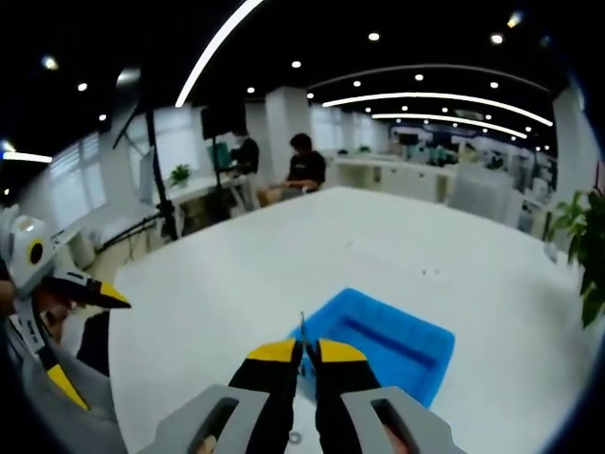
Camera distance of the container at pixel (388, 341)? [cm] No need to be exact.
23 centimetres from the camera.
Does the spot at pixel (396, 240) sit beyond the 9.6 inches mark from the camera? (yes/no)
yes
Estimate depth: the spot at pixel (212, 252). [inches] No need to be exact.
Roughly 21 inches.
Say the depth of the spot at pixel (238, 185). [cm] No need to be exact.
The depth is 220 centimetres.
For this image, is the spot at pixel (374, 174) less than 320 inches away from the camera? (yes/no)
yes
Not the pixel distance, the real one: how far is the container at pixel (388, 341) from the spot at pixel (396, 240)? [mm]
Around 325 millimetres, point to point.
